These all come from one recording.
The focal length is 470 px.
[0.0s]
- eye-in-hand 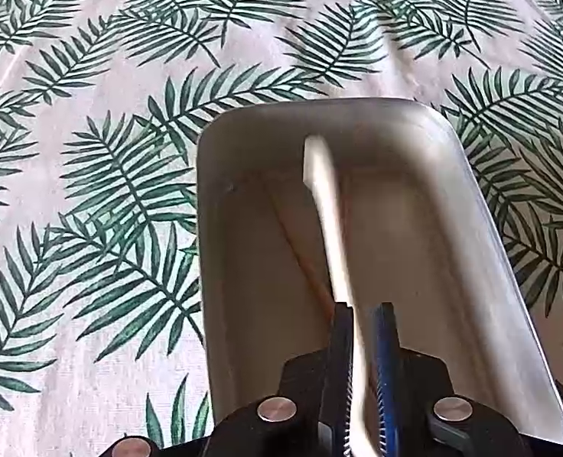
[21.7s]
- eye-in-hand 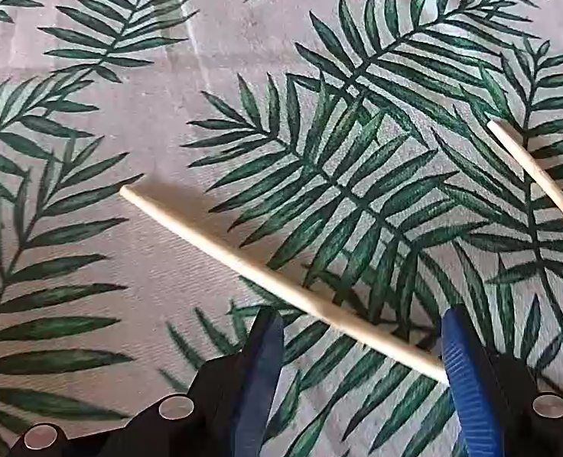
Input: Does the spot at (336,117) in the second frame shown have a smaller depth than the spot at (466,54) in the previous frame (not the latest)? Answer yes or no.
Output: Yes
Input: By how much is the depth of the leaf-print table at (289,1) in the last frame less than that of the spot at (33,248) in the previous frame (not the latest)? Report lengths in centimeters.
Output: 4.0 centimetres
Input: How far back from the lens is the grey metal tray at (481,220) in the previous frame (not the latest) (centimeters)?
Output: Around 19.0 centimetres
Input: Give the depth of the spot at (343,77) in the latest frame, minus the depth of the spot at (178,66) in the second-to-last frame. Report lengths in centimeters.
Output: -13.9 centimetres
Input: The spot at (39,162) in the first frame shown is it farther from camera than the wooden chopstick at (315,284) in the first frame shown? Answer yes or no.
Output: Yes
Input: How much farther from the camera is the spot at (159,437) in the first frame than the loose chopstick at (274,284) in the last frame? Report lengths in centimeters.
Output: 4.5 centimetres
